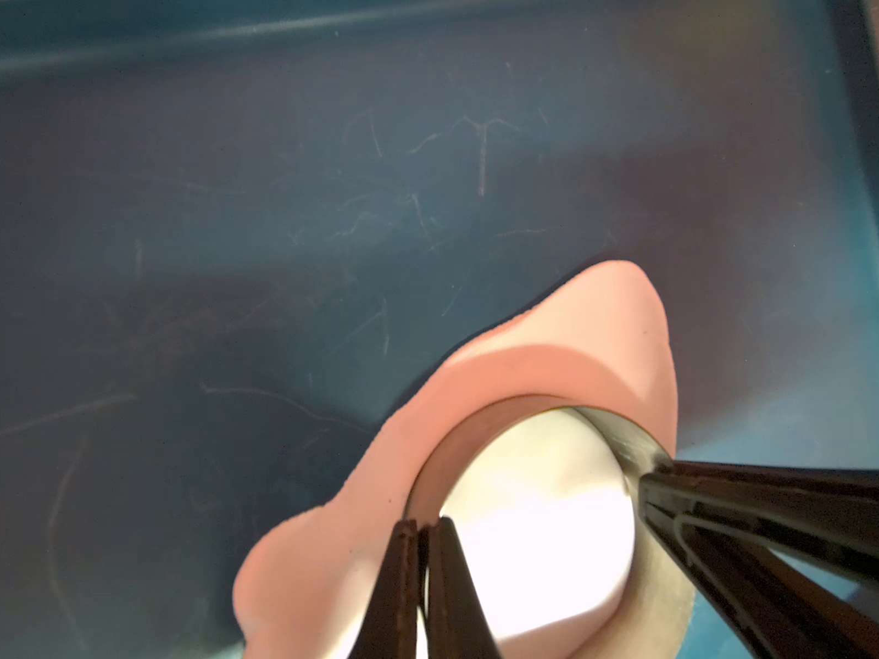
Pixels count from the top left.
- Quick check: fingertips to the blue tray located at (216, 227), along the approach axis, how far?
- 30 mm.
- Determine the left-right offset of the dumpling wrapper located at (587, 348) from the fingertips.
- Right: 51 mm.
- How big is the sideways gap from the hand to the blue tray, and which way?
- Left: 52 mm.
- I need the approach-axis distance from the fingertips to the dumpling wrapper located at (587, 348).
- 39 mm.
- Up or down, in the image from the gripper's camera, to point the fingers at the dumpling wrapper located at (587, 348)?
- Up.
